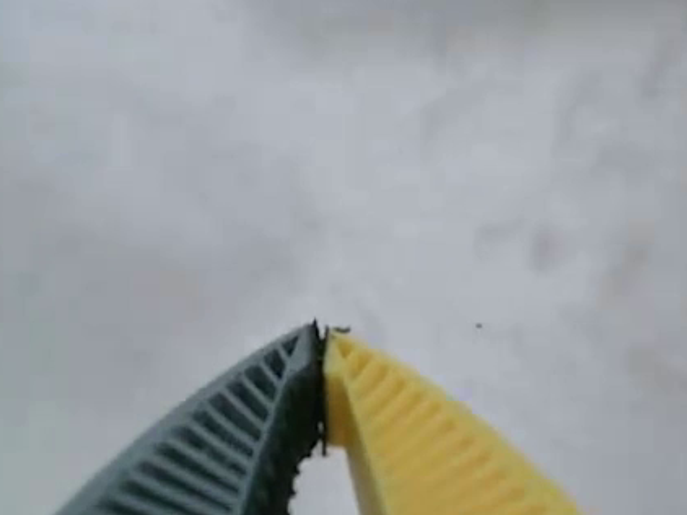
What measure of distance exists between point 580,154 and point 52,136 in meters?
0.126

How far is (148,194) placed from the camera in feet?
0.588

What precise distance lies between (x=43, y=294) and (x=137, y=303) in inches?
0.94

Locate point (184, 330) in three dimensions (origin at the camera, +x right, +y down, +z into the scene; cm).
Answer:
(-3.8, 1.7, 18.0)

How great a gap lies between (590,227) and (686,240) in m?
0.021

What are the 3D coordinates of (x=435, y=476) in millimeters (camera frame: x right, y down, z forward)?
(12, 29, 97)

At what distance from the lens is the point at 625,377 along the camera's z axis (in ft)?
0.551

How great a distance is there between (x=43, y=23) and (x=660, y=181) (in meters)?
0.151

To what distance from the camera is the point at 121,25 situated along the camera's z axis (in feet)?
0.582

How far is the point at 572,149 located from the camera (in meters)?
0.166

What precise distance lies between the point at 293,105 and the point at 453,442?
0.097 metres

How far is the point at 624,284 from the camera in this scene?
0.167 meters

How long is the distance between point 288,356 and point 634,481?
95mm

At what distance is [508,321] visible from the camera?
0.559 ft

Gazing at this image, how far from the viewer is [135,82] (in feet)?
0.584

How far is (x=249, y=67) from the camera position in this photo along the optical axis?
0.174m

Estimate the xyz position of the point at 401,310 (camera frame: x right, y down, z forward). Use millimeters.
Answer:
(14, 12, 173)

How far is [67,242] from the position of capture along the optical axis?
0.599ft
